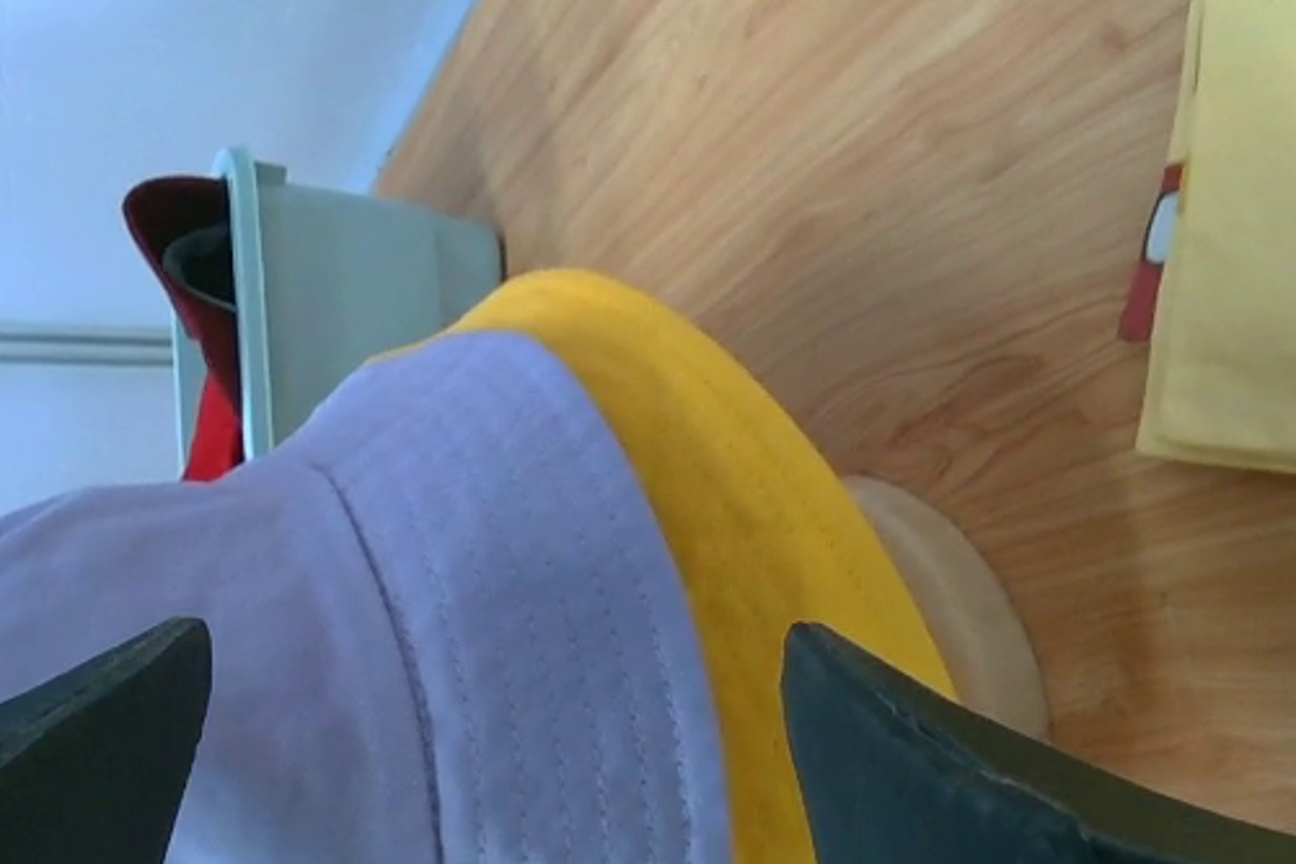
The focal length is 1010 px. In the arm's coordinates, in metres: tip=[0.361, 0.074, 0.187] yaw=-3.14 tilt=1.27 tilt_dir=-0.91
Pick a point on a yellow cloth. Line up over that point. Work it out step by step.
Yellow cloth: pixel (1258, 378)
Where the gripper would land: (895, 616)
Gap right in the picture ≈ 0.019 m
Gap up in the picture ≈ 0.047 m
Picture right, in the arm's axes = (cos(yaw), sin(yaw)) = (cos(-3.14), sin(-3.14)) = (-1.000, -0.002)
Picture up, in the arm's axes = (-sin(yaw), cos(yaw)) = (0.002, -1.000)
Move = gap right × picture right + gap up × picture up = 0.019 × (-1.000, -0.002) + 0.047 × (0.002, -1.000) = (-0.019, -0.047) m
New position = tip + move = (0.361, 0.074) + (-0.019, -0.047) = (0.342, 0.027) m
Distance to move = √((-0.019)² + (-0.047)²) = 0.051 m
Lined up before moving (within 0.02 m)? 0.051 ≥ 0.02, so no
